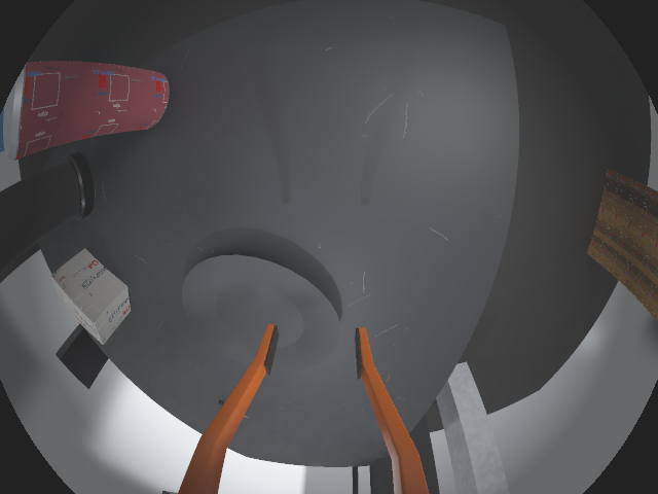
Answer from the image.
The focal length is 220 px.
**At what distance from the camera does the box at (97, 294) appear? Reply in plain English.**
It's roughly 17.2 cm from the lens.

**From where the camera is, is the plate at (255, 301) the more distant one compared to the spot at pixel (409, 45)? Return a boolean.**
true

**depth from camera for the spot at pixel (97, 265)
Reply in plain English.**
19.7 cm or so.

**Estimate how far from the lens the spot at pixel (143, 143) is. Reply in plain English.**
13.6 cm or so.

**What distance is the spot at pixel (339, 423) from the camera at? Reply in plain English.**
Roughly 38.9 cm from the viewpoint.

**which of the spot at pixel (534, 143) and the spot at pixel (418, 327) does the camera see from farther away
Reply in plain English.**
The more distant is the spot at pixel (534, 143).

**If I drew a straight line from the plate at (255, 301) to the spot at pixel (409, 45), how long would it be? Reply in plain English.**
Estimated: 25.7 cm.

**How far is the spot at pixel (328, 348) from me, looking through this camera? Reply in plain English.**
22.0 cm, roughly.

